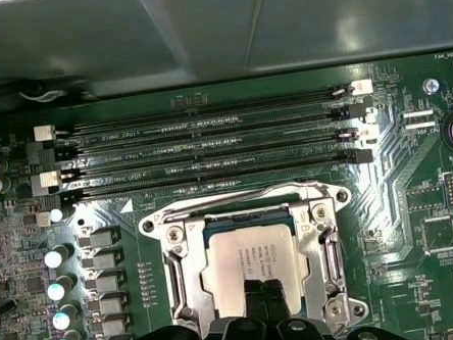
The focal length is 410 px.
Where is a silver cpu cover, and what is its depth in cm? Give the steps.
Location: (287, 241)
Edge pixels: (166, 280), (342, 253)
Span in the image = √((342 − 166)² + (280 − 253)²) = 178 px
True span ≈ 8.3 cm
Depth = focal length × true span / span in the image = 410 × 8.3 / 178 = 19.1 cm
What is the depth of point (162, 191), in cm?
19.4
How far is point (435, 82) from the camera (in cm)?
19.8
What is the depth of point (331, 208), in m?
0.191
